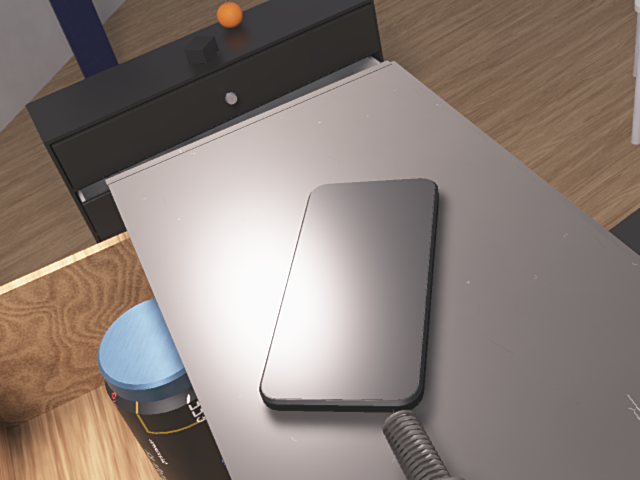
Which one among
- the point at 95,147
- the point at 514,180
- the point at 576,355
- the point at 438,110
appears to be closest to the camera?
the point at 576,355

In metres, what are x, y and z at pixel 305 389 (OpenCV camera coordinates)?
(-0.007, 0.068, 0.352)

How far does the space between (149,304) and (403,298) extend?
157 mm

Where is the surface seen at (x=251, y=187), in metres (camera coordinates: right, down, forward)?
(-0.043, -0.033, 0.488)

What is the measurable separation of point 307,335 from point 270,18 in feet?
5.546

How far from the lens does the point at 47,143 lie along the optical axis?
5.671ft

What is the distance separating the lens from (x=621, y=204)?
2216 millimetres

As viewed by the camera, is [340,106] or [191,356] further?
[340,106]

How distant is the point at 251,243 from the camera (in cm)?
44.8

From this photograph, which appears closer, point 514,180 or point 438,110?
point 514,180

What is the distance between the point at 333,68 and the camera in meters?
1.964

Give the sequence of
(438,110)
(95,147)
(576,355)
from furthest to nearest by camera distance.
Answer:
(95,147) → (438,110) → (576,355)

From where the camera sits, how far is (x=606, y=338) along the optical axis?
0.350 metres

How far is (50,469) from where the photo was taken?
55.3cm

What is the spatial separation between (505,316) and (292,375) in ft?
0.343

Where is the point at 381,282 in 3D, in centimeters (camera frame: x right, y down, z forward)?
(3.1, 2.1, 39.2)

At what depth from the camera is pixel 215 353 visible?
0.391 metres

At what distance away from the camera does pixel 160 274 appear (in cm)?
44.4

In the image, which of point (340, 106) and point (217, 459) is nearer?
point (217, 459)

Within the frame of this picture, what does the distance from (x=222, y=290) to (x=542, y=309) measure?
0.168 meters

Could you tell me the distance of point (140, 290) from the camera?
56.6 centimetres

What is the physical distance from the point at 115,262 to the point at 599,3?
9.716 feet

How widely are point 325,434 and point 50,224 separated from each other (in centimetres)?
255.7
